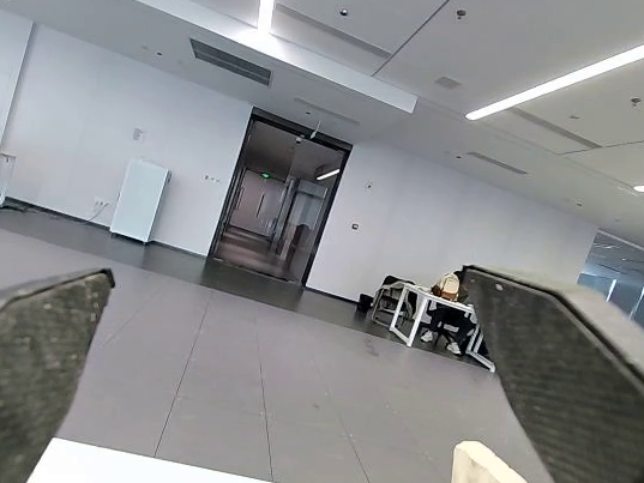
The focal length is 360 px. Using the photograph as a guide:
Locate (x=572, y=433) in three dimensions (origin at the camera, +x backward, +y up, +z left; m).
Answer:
(-0.060, -0.032, -0.041)

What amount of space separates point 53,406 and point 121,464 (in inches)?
16.43

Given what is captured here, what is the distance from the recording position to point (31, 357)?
6.1 centimetres

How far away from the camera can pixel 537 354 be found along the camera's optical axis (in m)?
0.068

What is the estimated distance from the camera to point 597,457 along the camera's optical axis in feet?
0.182

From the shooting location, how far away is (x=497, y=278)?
81 mm

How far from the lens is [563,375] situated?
2.45 inches

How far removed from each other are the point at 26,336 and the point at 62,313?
0.034ft

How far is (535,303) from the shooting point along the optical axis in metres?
0.068

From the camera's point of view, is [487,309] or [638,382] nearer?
[638,382]

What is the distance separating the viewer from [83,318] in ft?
0.253

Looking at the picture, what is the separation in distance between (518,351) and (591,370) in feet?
0.056

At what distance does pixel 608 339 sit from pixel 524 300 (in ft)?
0.055

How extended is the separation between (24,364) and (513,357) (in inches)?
3.60

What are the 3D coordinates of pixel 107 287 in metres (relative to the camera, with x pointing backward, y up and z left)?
(-0.088, -0.011, 0.053)

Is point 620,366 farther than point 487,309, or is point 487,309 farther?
point 487,309

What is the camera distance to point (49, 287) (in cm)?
6.7

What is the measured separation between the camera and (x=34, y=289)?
0.063 meters

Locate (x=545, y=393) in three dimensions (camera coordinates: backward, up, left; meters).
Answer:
(-0.066, -0.028, -0.040)

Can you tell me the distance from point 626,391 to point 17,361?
0.093 m
